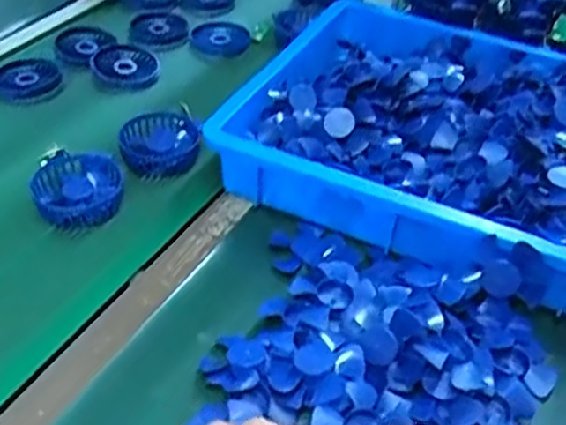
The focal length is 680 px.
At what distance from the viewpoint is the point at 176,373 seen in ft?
1.816

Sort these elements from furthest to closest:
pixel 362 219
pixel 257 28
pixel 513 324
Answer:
1. pixel 257 28
2. pixel 362 219
3. pixel 513 324

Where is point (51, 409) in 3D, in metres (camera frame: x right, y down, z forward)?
(-0.174, 0.148, 0.505)

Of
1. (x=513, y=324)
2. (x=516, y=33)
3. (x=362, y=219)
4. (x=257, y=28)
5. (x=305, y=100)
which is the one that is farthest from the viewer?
(x=257, y=28)

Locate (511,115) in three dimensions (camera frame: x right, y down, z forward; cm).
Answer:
(25.9, -10.9, 76.9)

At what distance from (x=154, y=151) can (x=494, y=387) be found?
42.0 cm

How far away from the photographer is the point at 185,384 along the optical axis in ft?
1.815

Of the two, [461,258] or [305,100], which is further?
[305,100]

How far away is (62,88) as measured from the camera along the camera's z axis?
88.5 cm

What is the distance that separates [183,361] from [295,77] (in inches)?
13.45

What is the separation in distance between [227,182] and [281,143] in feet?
0.227

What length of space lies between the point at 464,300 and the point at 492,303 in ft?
0.077

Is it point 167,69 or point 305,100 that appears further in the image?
point 167,69

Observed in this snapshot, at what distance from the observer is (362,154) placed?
0.753m

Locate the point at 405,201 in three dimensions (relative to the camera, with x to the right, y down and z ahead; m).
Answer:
(0.109, -0.010, 0.604)

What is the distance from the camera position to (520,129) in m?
0.701

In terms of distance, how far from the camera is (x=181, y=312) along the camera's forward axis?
57.8 cm

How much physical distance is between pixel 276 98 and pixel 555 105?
295 millimetres

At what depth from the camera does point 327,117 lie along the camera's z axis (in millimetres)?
722

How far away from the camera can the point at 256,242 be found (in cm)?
65.9

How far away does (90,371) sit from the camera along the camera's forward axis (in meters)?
0.530

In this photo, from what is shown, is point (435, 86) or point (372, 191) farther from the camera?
point (435, 86)

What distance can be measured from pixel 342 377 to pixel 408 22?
0.582 m
